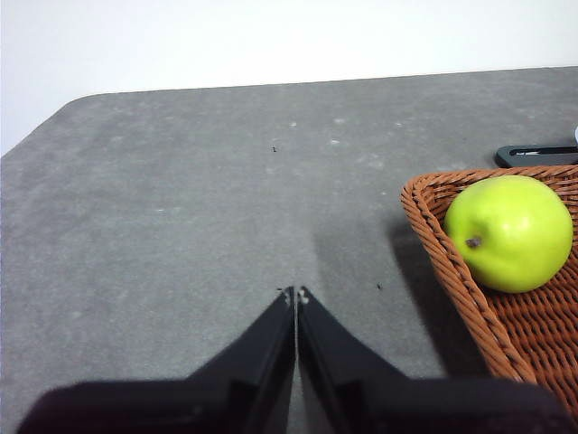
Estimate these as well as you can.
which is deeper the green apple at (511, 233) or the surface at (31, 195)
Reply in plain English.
Of the green apple at (511, 233) and the surface at (31, 195), the more distant from the viewpoint is the surface at (31, 195).
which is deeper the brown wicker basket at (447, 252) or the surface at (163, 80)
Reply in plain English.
Of the brown wicker basket at (447, 252) and the surface at (163, 80), the more distant from the viewpoint is the surface at (163, 80).
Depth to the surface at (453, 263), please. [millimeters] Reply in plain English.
The surface at (453, 263) is at a depth of 222 mm.
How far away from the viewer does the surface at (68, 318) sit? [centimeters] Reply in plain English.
The estimated depth of the surface at (68, 318) from the camera is 28.1 cm.
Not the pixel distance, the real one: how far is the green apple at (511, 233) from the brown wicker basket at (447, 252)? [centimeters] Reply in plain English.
The Euclidean distance from the green apple at (511, 233) to the brown wicker basket at (447, 252) measures 3.8 cm.
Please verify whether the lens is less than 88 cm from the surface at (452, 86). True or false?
true
